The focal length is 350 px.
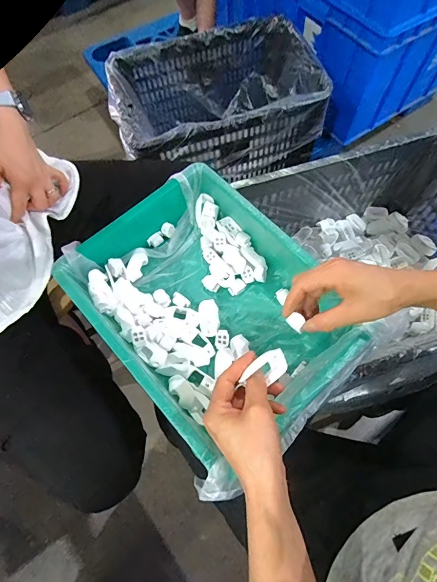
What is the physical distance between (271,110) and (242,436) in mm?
821

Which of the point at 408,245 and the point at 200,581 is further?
the point at 200,581

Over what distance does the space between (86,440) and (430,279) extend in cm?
48.1

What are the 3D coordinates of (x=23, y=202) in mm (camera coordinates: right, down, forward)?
(-295, -134, 526)

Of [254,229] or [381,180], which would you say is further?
[381,180]

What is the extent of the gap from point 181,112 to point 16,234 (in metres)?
0.842

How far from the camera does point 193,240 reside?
550 millimetres

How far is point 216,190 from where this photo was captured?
0.511 meters

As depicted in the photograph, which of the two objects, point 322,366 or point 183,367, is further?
point 183,367

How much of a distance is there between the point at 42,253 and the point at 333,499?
0.516 m

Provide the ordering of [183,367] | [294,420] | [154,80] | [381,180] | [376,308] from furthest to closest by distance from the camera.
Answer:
1. [154,80]
2. [381,180]
3. [183,367]
4. [294,420]
5. [376,308]

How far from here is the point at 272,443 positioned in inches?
11.50

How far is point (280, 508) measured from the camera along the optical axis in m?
0.282

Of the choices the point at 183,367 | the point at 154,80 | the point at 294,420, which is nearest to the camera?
the point at 294,420

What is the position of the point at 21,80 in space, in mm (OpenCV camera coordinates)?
(-873, -934, 1544)

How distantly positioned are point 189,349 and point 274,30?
1040 millimetres

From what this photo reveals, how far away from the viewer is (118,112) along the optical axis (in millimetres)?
892

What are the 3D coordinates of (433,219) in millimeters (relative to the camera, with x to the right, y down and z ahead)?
(436, -146, 707)

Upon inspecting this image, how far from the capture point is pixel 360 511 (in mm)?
373

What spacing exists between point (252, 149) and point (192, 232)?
0.533 metres

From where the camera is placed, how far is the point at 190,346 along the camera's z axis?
0.468 metres

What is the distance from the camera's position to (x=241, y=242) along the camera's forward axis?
20.42 inches

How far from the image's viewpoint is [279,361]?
357 millimetres
